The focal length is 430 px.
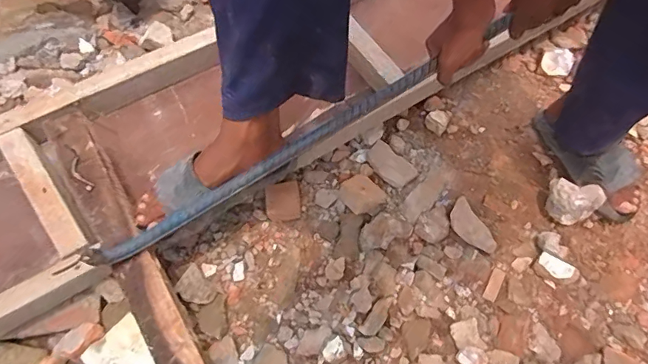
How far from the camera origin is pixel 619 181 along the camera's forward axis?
0.716 meters

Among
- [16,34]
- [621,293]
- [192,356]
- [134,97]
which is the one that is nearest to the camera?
[192,356]

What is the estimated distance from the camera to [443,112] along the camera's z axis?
2.760ft

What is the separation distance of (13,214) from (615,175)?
97.6cm

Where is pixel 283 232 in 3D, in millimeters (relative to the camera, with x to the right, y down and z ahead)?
(-68, 87, 741)

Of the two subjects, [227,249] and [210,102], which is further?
[210,102]

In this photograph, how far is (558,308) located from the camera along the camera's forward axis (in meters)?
0.672

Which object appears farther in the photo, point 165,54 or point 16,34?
point 16,34

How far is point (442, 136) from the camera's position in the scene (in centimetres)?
83.1

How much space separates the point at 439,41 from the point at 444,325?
0.429 m

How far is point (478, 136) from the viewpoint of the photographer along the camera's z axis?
825 mm

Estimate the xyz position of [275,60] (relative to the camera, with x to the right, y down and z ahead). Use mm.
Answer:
(-58, -146, 533)

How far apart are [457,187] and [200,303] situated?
18.76 inches

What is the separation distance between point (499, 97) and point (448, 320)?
1.518 feet

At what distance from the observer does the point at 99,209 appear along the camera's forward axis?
61.5 cm

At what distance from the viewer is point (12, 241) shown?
68.2 cm

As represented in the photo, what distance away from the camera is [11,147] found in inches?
27.33

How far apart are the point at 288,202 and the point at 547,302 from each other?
0.455 meters

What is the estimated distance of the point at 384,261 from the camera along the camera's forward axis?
0.720m

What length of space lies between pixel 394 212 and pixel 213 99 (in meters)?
0.385

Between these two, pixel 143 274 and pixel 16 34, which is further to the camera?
pixel 16 34

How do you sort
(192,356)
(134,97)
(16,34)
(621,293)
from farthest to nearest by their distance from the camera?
(16,34) → (134,97) → (621,293) → (192,356)

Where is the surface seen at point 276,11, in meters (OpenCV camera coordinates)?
(-0.051, -0.186, 0.488)
